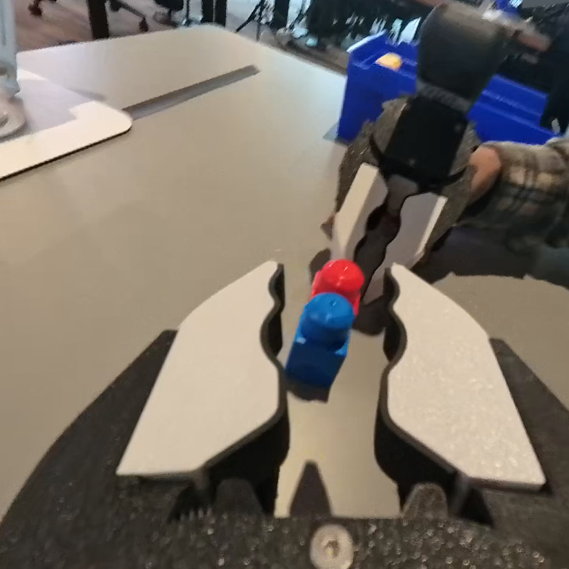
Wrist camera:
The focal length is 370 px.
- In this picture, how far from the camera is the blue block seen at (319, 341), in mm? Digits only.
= 203
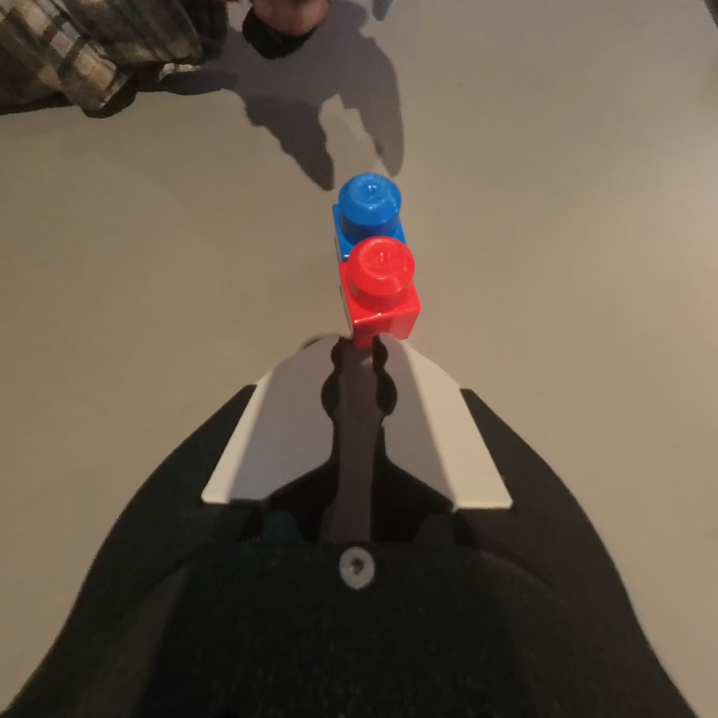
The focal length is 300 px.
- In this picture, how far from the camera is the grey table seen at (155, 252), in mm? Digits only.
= 183
